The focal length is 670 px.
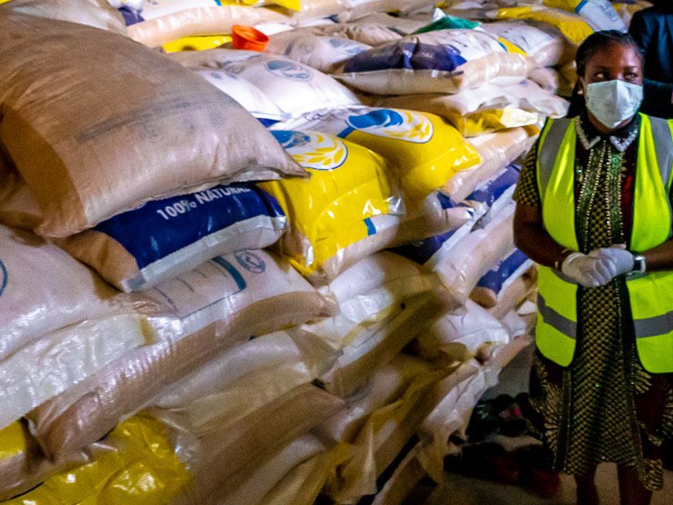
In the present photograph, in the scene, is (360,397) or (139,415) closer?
(139,415)

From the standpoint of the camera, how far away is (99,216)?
1.36 m

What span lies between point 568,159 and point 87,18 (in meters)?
1.48

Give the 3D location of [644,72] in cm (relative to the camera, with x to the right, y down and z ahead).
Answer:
(146, -85, 292)

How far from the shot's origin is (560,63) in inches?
146

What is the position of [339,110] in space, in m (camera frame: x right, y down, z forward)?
(0.02, -0.54, 2.51)

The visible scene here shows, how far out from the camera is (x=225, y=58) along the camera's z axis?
2606 mm

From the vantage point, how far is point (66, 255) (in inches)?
55.5

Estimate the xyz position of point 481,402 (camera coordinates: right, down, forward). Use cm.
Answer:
(64, 62, 293)

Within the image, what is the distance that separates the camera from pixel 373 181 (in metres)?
2.02

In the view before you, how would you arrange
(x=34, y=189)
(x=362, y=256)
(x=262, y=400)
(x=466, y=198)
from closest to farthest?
(x=34, y=189)
(x=262, y=400)
(x=362, y=256)
(x=466, y=198)

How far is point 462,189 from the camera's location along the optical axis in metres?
2.34

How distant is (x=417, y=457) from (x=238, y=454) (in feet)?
3.00

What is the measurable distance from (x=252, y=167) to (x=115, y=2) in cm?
129

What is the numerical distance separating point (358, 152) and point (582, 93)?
69 cm

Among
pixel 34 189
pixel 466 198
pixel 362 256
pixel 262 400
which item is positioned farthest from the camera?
pixel 466 198

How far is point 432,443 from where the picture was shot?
2.38m

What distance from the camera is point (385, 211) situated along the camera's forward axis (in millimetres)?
2039

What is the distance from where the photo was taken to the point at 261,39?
3043 millimetres

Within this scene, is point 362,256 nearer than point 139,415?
No

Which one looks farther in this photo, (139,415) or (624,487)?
(624,487)

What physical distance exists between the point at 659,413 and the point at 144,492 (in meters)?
1.29

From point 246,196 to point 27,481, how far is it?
681 mm
